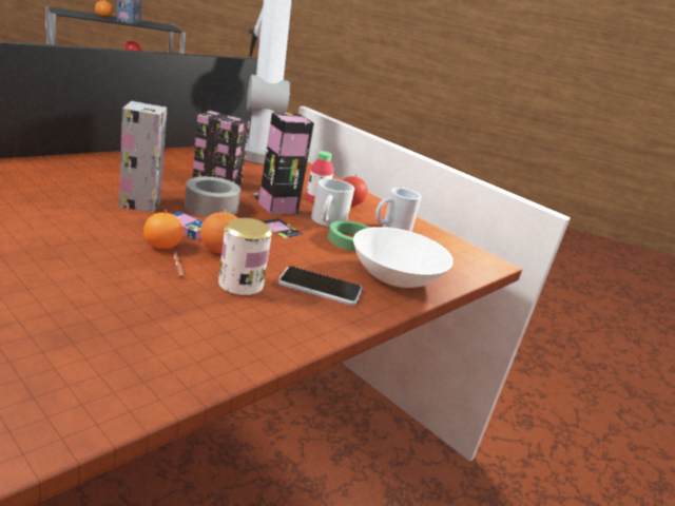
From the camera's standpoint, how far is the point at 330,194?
123.2 centimetres

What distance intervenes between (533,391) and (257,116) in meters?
1.30

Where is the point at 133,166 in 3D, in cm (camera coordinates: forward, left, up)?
(110.6, 39.4, 16.8)

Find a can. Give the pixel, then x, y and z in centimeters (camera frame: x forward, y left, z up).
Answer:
(244, 256), at (89.6, 14.6, -0.6)

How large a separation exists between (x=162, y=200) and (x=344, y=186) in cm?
39.7

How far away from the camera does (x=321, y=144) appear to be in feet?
5.85

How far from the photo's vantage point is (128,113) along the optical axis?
106.1 centimetres

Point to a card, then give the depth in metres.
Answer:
[282, 228], 1.204 metres

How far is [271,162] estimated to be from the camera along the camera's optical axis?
4.054 ft

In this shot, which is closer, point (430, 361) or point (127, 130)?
point (127, 130)

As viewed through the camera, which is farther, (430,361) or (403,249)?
(430,361)

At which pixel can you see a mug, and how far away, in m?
(400, 209), 1.264 m

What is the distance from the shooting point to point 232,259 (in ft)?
2.96

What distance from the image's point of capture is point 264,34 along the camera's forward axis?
58.49 inches

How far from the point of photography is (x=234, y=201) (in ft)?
3.94

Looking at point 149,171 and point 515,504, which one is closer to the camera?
point 149,171

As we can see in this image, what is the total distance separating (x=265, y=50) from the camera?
148.6 cm

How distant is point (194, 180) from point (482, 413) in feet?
3.19

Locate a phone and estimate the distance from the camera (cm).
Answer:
[321, 285], 100.0 cm

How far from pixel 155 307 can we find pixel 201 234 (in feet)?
0.68

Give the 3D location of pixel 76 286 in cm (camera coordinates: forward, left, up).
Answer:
(86.5, 39.5, -5.0)
